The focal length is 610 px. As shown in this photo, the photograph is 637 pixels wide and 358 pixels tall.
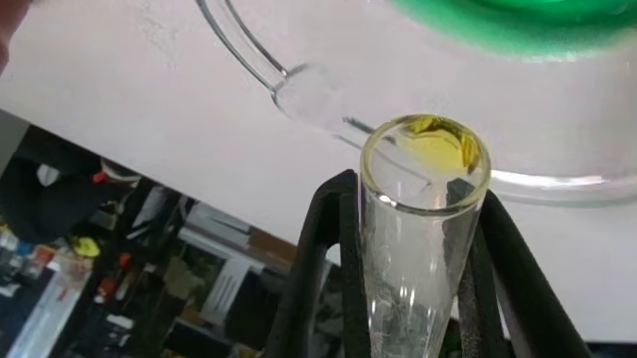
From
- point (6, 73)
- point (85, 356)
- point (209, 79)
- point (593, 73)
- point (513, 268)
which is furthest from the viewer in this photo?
point (85, 356)

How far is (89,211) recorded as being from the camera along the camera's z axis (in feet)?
6.01

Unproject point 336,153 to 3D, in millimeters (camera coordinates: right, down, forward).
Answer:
(9, -11, 278)

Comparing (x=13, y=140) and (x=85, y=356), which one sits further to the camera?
(x=85, y=356)

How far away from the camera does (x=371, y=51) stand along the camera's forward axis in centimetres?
18.6

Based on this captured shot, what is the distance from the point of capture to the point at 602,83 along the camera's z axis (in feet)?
0.49

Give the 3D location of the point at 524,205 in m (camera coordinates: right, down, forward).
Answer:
(0.083, 0.011, 0.239)

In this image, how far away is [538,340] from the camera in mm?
88

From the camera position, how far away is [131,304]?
2.68 m

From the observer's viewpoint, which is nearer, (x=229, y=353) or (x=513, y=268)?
(x=513, y=268)

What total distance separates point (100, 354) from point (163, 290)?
0.38 meters

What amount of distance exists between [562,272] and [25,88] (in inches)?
14.08

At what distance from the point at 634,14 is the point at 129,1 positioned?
6.85 inches

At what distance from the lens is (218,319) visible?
2.86 metres

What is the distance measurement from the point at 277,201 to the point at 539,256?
0.18 metres

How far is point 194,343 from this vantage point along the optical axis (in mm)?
2813

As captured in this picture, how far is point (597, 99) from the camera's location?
0.16 m
